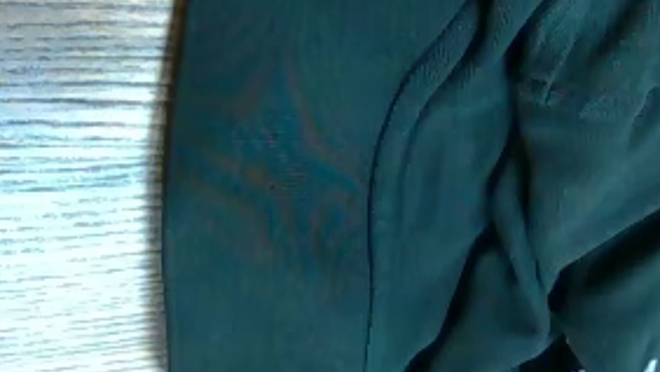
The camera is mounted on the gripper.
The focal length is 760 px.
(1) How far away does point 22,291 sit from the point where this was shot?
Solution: 0.201 meters.
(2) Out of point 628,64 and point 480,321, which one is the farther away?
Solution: Point 480,321.
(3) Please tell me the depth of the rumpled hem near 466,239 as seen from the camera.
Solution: 0.213 meters.
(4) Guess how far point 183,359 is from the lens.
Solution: 0.209 meters.
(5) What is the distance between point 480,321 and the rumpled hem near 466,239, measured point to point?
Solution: 0.025 meters.
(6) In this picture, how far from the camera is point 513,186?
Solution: 0.201 meters.
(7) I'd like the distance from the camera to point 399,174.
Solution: 0.196 meters.
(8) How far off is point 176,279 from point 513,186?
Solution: 0.091 meters.
